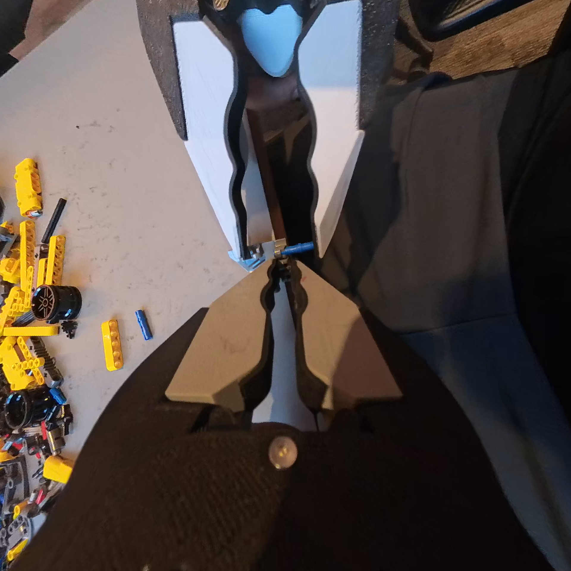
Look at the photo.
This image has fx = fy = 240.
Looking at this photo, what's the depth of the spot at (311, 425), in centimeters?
14.2cm
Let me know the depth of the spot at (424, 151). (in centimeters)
20.6cm
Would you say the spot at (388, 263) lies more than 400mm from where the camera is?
no
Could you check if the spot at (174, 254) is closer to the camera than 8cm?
no
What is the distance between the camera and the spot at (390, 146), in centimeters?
21.6cm
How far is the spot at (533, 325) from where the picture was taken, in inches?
6.3in
